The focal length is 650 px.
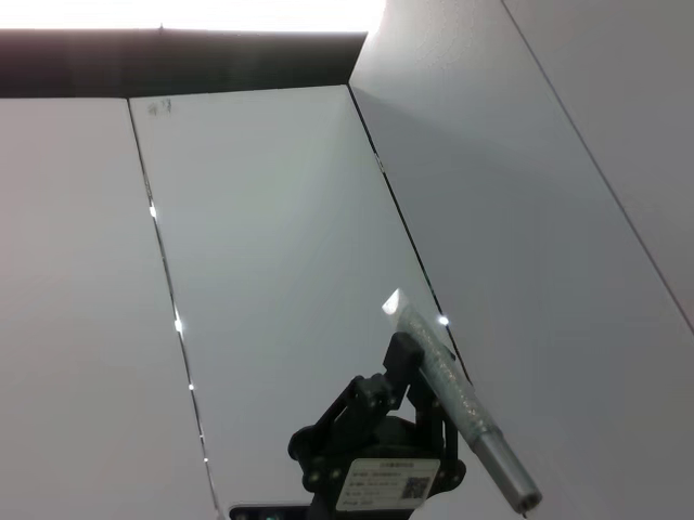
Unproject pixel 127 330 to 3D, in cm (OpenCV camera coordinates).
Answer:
(-32.0, 9.8, 93.1)

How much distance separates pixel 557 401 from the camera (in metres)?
0.835

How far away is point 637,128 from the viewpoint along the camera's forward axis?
2.219 ft

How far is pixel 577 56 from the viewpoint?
2.426 feet

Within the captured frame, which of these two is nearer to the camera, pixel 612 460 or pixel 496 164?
pixel 612 460

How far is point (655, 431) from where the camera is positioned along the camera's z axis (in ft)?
2.293

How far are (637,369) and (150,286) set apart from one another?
66.5 cm

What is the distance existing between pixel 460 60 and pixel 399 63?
0.586 ft

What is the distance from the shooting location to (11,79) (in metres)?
2.769

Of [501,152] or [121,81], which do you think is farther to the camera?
[121,81]

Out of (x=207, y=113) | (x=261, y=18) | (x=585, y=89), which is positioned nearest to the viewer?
(x=585, y=89)

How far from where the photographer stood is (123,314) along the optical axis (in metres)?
0.942

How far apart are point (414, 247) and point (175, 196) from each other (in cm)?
40.5

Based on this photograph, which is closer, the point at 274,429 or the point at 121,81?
the point at 274,429

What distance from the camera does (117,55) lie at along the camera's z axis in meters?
2.940

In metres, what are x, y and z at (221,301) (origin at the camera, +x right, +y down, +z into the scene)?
(-0.199, 0.060, 0.989)

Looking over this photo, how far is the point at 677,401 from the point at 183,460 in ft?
1.941

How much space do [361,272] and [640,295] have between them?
475 mm

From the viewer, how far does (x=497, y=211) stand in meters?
0.904

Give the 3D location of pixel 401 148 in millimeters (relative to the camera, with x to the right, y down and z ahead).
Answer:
(82, -193, 1125)

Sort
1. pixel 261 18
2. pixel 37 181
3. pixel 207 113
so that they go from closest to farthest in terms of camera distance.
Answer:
1. pixel 37 181
2. pixel 207 113
3. pixel 261 18

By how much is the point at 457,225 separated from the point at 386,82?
316mm

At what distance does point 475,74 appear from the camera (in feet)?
3.001
